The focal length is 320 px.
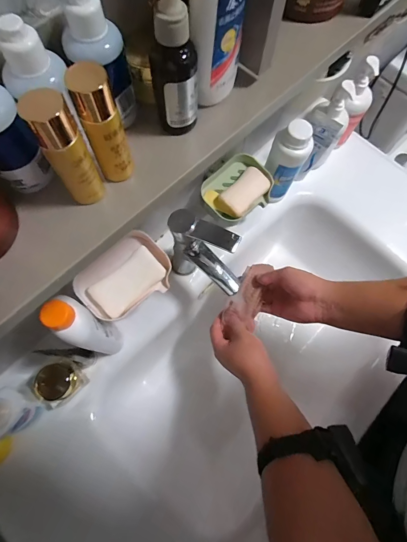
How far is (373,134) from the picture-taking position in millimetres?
1098

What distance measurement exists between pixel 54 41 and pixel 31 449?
22.19 inches

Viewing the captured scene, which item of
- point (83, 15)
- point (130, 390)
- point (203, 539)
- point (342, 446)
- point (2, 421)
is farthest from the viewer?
point (130, 390)

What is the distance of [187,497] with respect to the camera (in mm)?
536

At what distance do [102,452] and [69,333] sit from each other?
12.14 inches

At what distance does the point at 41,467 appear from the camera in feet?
1.689

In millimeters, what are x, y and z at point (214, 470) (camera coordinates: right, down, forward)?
(20, 373, 590)

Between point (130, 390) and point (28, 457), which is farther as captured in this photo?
point (130, 390)

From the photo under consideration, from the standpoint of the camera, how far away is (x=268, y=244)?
782mm

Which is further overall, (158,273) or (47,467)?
(47,467)

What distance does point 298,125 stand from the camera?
511 millimetres

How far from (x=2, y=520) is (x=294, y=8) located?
756 millimetres

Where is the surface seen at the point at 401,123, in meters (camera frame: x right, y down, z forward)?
(0.657, -0.489, 1.045)

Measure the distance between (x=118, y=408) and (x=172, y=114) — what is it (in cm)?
53.8

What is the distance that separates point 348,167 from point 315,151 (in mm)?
215

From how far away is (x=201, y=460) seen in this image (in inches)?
23.39

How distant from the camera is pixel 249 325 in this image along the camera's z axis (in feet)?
1.862

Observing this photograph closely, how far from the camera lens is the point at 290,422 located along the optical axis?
41.7 centimetres

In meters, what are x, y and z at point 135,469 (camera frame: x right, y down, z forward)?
(-0.116, 0.339, 0.538)

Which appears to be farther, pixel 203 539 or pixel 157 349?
pixel 157 349

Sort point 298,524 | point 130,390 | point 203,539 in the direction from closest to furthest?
point 298,524 < point 203,539 < point 130,390

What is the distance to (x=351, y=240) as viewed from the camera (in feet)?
2.244

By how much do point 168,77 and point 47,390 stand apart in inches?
18.39
